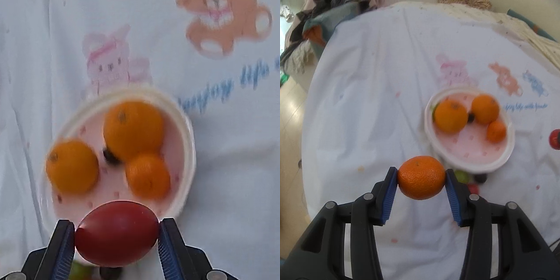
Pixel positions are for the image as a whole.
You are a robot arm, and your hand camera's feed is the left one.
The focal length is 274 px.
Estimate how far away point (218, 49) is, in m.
0.263
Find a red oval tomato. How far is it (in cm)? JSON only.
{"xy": [116, 233], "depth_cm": 12.2}
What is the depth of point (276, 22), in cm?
22.5
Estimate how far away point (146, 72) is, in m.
0.319
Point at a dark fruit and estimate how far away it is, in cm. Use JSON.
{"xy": [112, 275], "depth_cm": 24.5}
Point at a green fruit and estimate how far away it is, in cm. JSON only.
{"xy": [81, 271], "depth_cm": 26.3}
